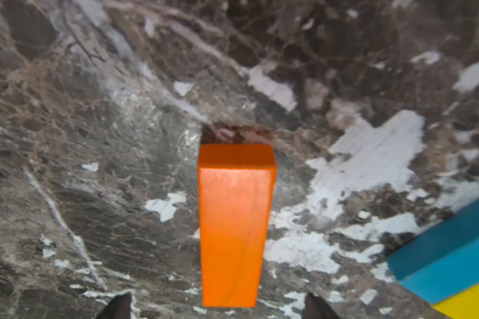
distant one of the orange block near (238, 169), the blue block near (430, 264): The blue block
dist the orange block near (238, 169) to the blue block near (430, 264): 10.3 cm
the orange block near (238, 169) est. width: 2.8 cm
